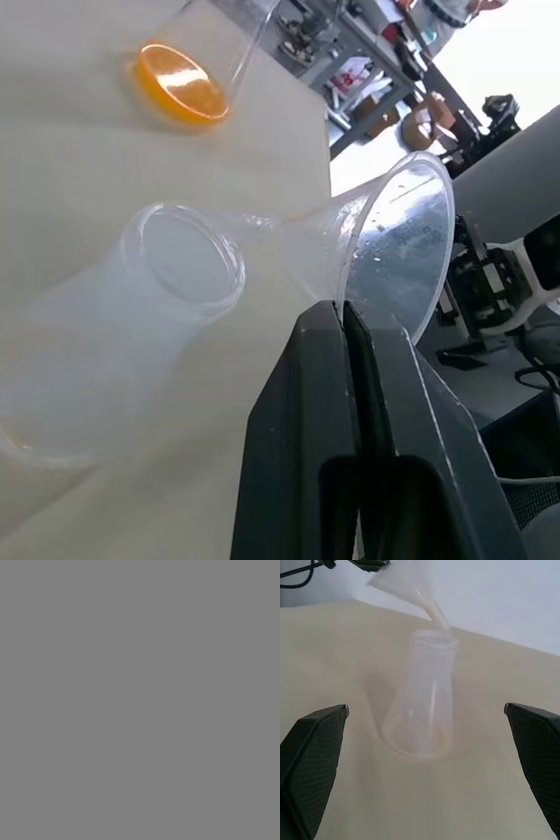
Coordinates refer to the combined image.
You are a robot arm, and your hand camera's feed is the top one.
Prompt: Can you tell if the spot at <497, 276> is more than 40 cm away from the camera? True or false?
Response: false

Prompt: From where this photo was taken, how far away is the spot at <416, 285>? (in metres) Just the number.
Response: 0.151

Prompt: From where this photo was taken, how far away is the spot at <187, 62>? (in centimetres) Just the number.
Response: 42.6

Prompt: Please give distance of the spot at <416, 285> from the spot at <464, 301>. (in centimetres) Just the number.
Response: 16.8

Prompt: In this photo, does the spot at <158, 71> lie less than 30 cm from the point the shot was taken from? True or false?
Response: false

